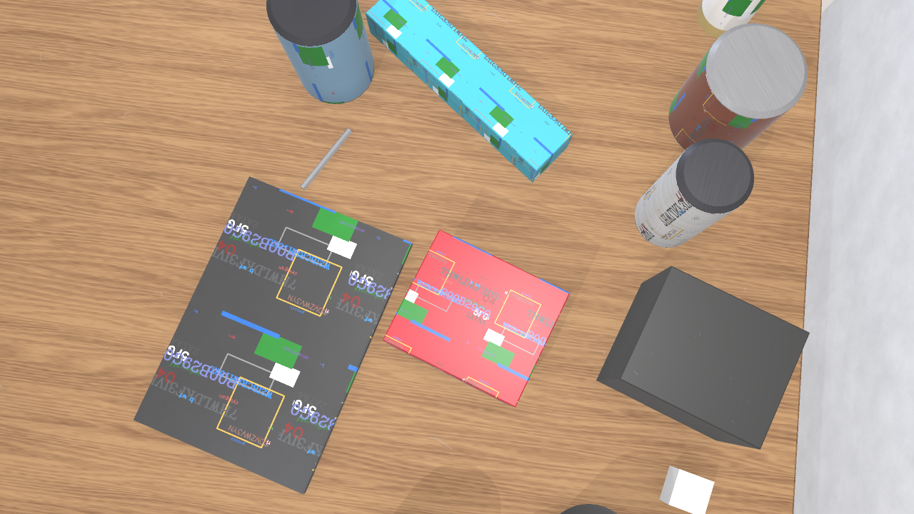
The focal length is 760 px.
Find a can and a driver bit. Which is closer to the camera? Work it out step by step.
Can: pixel (695, 193), depth ≈ 51.1 cm
Driver bit: pixel (325, 158), depth ≈ 65.1 cm
Comparison: 51.1 < 65.1
Answer: can
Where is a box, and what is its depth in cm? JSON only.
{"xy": [704, 358], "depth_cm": 53.3}
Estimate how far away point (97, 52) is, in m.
0.674
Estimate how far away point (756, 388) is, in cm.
52.9
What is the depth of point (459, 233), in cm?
64.4
